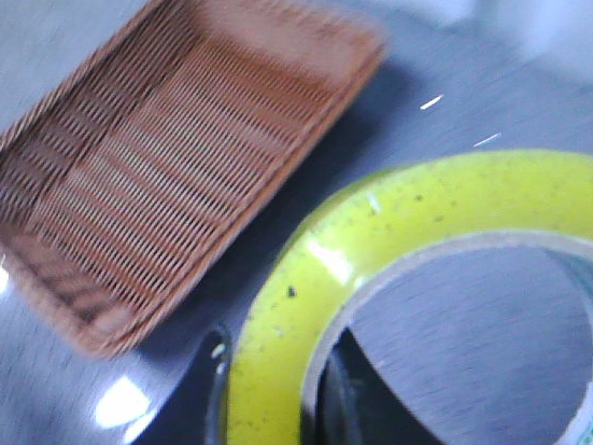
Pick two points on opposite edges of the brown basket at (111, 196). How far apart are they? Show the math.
Real size ≈ 32.7 cm
Opposite edges: (20, 288), (305, 3)
Size in the image = sqrt((305 - 20)^2 + (288 - 3)^2) = 403 px
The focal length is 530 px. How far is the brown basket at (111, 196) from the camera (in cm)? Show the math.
Distance = focal length * real size / size in the image = 530 * 32.7 / 403 = 43.0 cm
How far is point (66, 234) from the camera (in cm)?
46.0
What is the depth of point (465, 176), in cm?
8.0
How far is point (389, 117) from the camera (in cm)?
45.6
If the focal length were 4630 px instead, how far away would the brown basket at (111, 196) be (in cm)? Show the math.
Distance = focal length * real size / size in the image = 4630 * 32.7 / 403 = 375.7 cm
